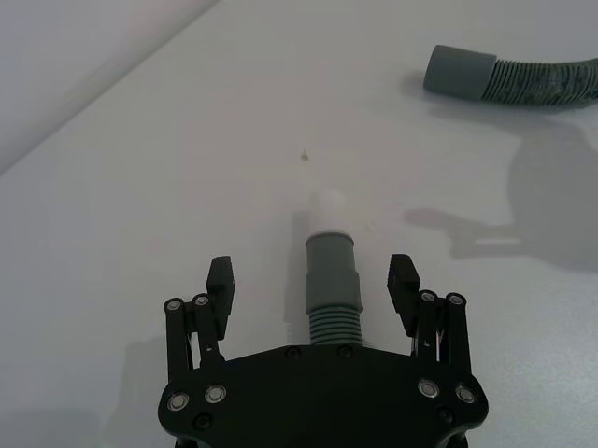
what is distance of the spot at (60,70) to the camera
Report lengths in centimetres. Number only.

26.4

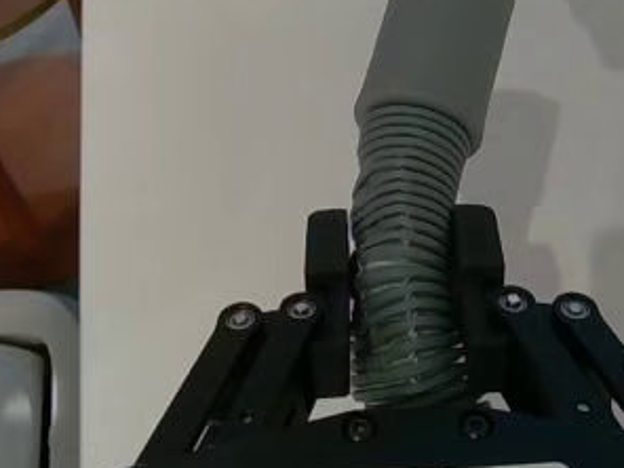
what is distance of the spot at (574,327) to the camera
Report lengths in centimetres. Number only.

14.5

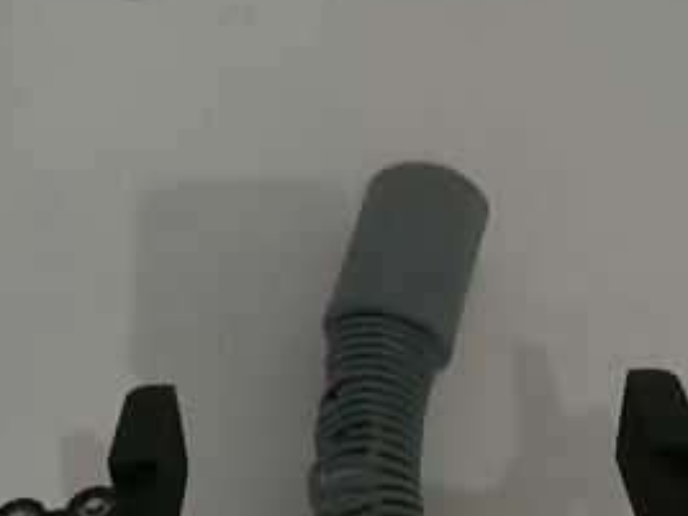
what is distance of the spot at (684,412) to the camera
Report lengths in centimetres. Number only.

16.1

